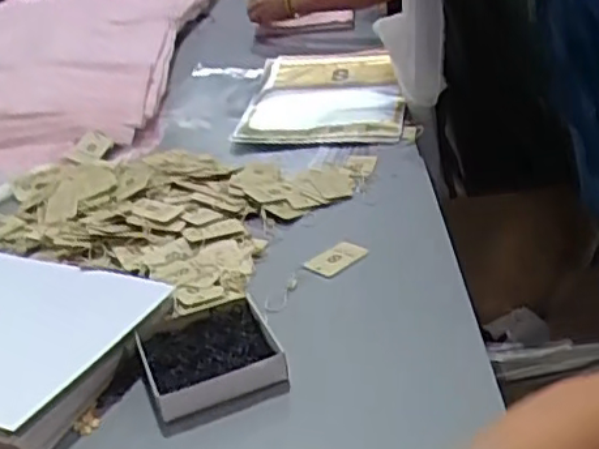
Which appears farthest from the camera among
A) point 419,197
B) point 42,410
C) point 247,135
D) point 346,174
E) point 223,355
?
point 247,135

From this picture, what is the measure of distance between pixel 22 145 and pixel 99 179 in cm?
25.2

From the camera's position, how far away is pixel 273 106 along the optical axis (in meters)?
1.130

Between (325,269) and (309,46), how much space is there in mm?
913

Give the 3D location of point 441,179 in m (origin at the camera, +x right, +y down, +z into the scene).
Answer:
(0.226, -0.072, 1.185)

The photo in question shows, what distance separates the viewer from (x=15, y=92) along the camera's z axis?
114.8cm

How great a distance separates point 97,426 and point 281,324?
6.94 inches

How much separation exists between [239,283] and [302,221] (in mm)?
140

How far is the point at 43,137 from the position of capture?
1.110 metres

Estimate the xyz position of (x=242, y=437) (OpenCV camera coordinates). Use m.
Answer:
(-0.044, 0.165, 0.584)

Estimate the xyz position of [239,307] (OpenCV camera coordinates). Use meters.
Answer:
(-0.053, 0.073, 0.665)

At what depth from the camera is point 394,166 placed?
957 millimetres

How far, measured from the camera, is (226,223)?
0.834 meters

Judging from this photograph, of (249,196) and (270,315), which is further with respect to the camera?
(249,196)

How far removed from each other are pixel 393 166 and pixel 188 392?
477mm

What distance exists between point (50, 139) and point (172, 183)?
12.07 inches

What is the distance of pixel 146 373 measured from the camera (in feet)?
2.017

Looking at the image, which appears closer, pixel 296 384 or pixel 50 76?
pixel 296 384

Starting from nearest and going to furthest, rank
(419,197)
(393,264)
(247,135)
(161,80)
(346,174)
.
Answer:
(393,264)
(419,197)
(346,174)
(247,135)
(161,80)

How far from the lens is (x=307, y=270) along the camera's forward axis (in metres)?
0.750

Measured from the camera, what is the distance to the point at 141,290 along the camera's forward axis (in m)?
0.694

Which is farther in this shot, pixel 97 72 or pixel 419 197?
pixel 97 72

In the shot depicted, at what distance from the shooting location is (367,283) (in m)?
0.738
